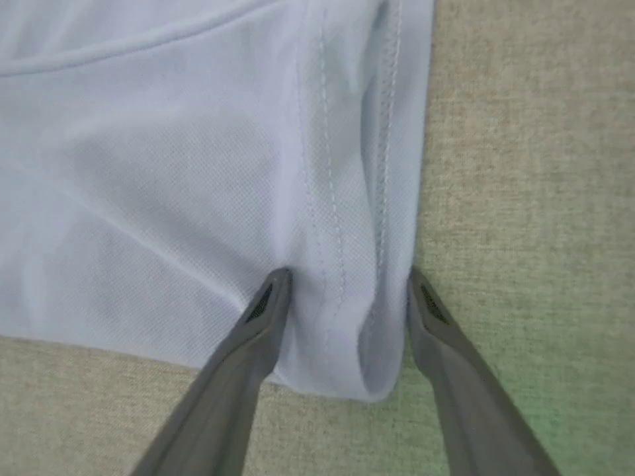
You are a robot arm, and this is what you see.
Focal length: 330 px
| distance from camera to pixel [499, 39] | 9 centimeters |
| depth reading for the stitched hem near [356, 166] | 9 centimeters |
| depth of pixel [531, 267] | 8 centimeters |
| camera range to pixel [302, 227] | 10 centimeters |
| the stitched hem near [356, 166] to pixel [499, 39] dist | 6 centimeters |
| pixel [490, 117] camera range | 9 centimeters |
| camera-to-pixel [333, 186] distance | 9 centimeters |
| pixel [604, 216] depth value | 8 centimeters |
